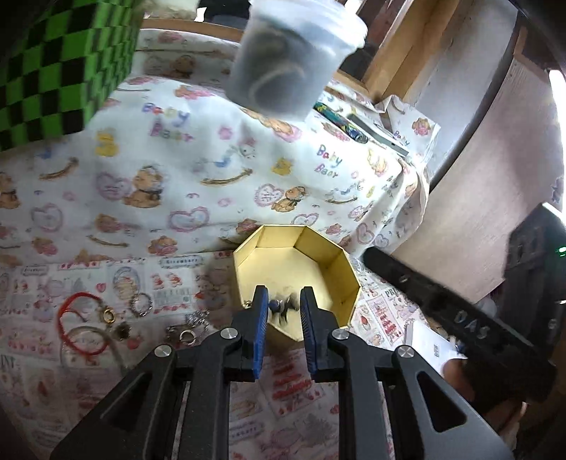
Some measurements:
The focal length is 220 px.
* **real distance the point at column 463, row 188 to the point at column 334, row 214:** 23.2 cm
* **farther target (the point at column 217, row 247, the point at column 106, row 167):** The point at column 217, row 247
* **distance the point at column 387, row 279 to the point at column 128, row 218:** 19.9 cm
